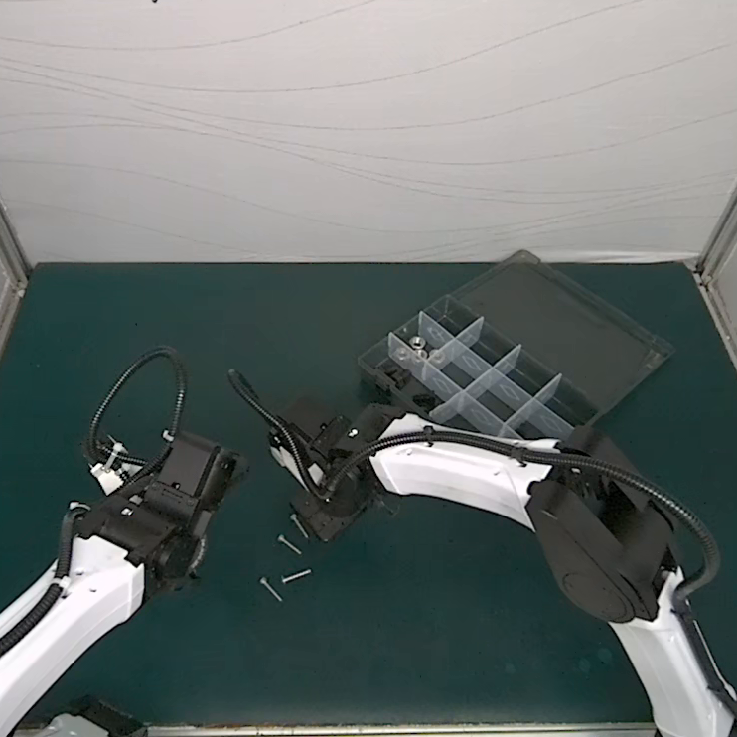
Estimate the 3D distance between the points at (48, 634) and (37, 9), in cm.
78.3
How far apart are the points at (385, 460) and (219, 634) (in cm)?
35.3
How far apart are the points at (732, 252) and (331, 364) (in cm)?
72.4
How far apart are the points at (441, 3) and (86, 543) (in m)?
0.75
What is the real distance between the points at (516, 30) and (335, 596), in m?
0.76
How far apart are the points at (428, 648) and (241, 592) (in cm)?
23.3
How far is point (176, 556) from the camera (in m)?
0.61
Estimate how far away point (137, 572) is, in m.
0.56
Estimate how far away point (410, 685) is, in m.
0.81
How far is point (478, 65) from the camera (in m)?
0.99
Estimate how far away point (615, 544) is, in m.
0.54
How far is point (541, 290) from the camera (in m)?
1.23
